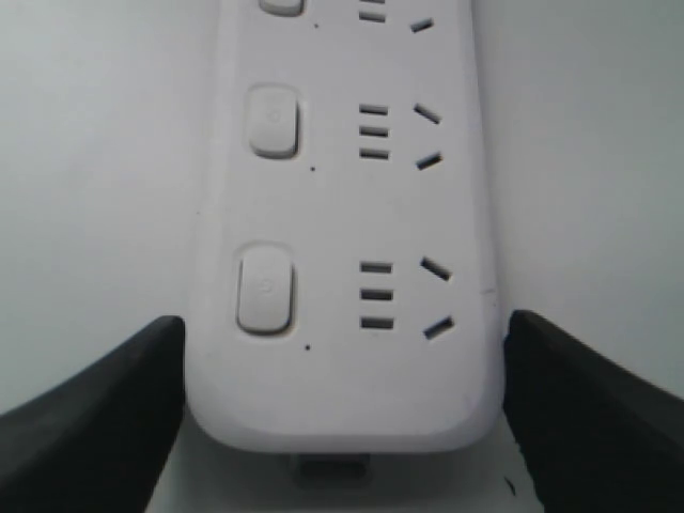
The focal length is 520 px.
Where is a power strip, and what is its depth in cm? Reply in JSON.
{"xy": [345, 328], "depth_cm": 11.5}
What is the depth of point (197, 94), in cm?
15.9
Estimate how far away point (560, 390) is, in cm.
9.5
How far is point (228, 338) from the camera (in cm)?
11.1
